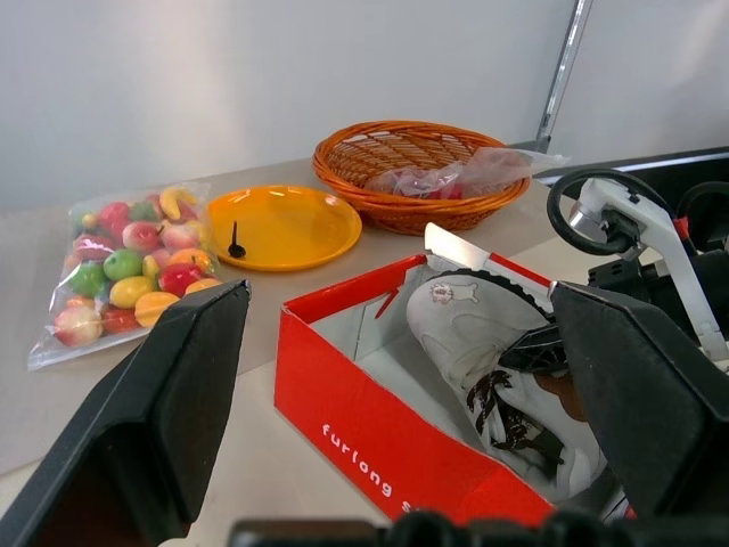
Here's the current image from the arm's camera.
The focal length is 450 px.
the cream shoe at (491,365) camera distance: 27 cm
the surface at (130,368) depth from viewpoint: 7 cm
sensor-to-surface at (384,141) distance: 61 cm
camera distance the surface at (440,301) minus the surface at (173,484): 22 cm
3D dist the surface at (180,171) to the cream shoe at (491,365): 53 cm
